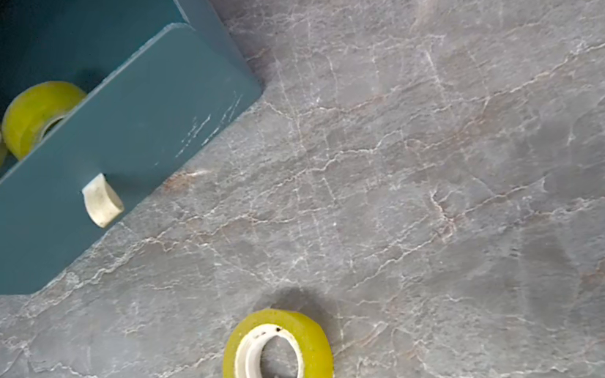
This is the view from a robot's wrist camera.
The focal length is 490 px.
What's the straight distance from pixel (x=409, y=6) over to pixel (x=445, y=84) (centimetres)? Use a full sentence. Measured point to point, pixel (x=409, y=6) and pixel (x=445, y=84) are 4.6 cm apart.
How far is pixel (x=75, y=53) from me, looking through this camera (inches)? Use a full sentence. The estimated depth of pixel (x=75, y=53) from the camera is 13.5 in.
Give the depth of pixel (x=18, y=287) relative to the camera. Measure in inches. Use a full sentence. The z-distance from the camera to pixel (x=18, y=287) is 12.0 in.
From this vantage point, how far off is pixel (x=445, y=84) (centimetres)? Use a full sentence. Pixel (x=445, y=84) appears at a camera distance of 23.3 cm.
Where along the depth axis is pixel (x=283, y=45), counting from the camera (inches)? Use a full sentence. The distance between the lens and pixel (x=283, y=45) is 11.0 in.
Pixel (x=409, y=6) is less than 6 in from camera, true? No.
